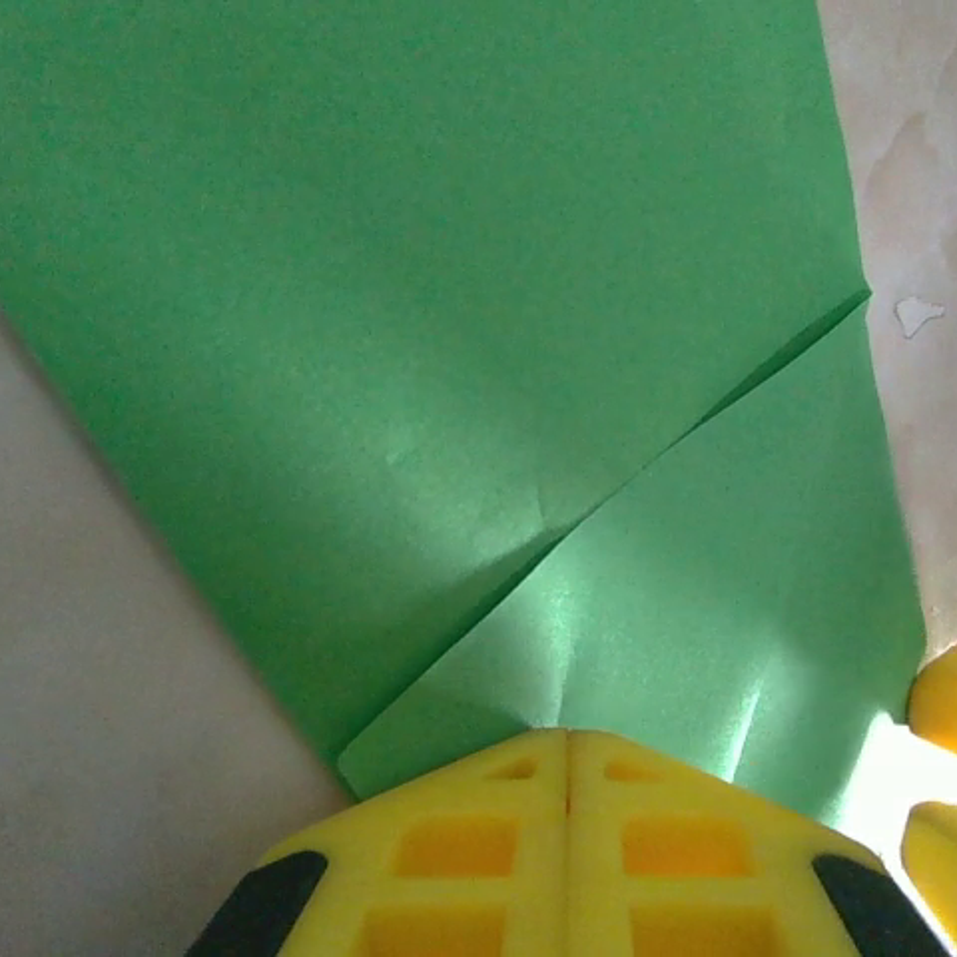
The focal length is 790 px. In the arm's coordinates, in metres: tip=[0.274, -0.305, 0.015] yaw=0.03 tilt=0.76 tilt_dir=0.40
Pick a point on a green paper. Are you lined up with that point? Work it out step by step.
Green paper: at (377, 280)
Going straight down, the gripper lands at: (556, 764)
Gap right in the picture ≈ -0.022 m
Gap up in the picture ≈ 0.056 m
Picture right, in the arm's axes = (cos(yaw), sin(yaw)) = (cos(0.03), sin(0.03)) = (1.000, 0.030)
Picture up, in the arm's axes = (-sin(yaw), cos(yaw)) = (-0.030, 1.000)
Move = gap right × picture right + gap up × picture up = -0.022 × (1.000, 0.030) + 0.056 × (-0.030, 1.000) = (-0.024, 0.055) m
Goal = tip + move = (0.274, -0.305) + (-0.024, 0.055) = (0.250, -0.250) m
Distance to move = √((-0.024)² + 0.055²) = 0.060 m
Lined up (within 0.02 m)? 0.060 ≥ 0.02, so no
